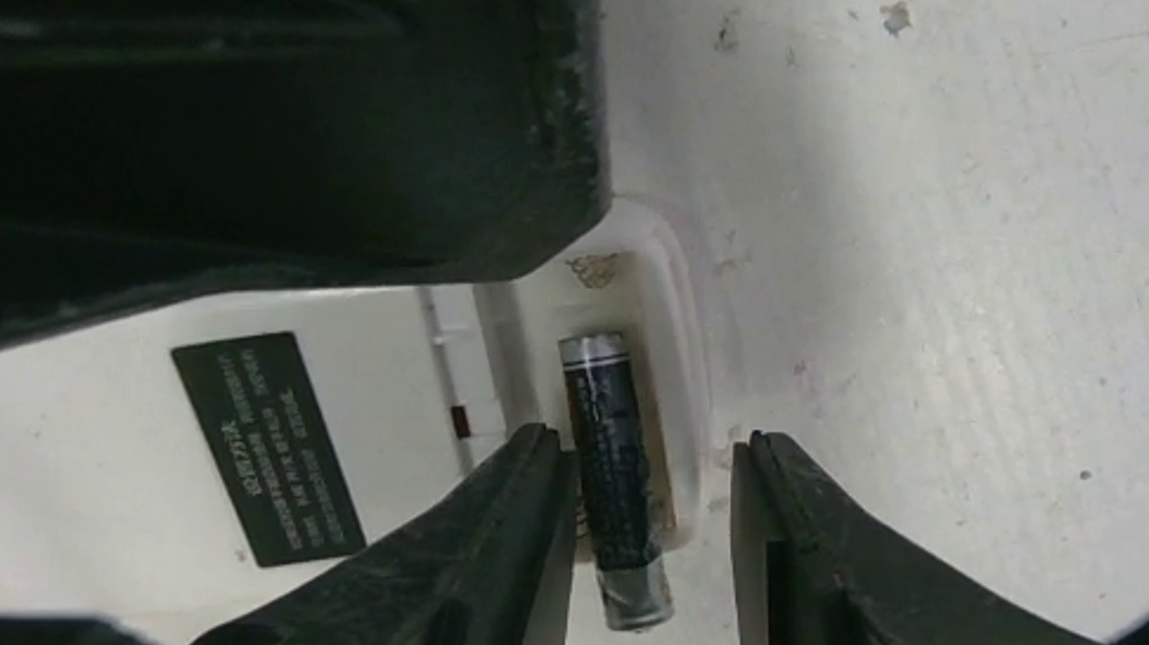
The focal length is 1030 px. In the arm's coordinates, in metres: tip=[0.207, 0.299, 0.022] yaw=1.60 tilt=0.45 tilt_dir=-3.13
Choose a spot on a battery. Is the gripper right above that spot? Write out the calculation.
Battery: at (606, 409)
Where the gripper would land: (650, 449)
Gap right in the picture ≈ -0.006 m
Gap up in the picture ≈ 0.009 m
Picture right, in the arm's axes = (cos(yaw), sin(yaw)) = (cos(1.60), sin(1.60)) = (-0.029, 1.000)
Picture up, in the arm's axes = (-sin(yaw), cos(yaw)) = (-1.000, -0.029)
Move = gap right × picture right + gap up × picture up = -0.006 × (-0.029, 1.000) + 0.009 × (-1.000, -0.029) = (-0.009, -0.006) m
Goal = tip + move = (0.207, 0.299) + (-0.009, -0.006) = (0.198, 0.293) m
Length of the move = √((-0.009)² + (-0.006)²) = 0.011 m
Lined up (within 0.02 m)? 0.011 < 0.02, so yes
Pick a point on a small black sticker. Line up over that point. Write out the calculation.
Small black sticker: at (242, 374)
Where the gripper would land: (650, 449)
Gap right in the picture ≈ -0.055 m
Gap up in the picture ≈ 0.016 m
Picture right, in the arm's axes = (cos(yaw), sin(yaw)) = (cos(1.60), sin(1.60)) = (-0.029, 1.000)
Picture up, in the arm's axes = (-sin(yaw), cos(yaw)) = (-1.000, -0.029)
Move = gap right × picture right + gap up × picture up = -0.055 × (-0.029, 1.000) + 0.016 × (-1.000, -0.029) = (-0.014, -0.055) m
Goal = tip + move = (0.207, 0.299) + (-0.014, -0.055) = (0.193, 0.244) m
Length of the move = √((-0.014)² + (-0.055)²) = 0.057 m
Already lined up (within 0.02 m)? 0.057 ≥ 0.02, so no
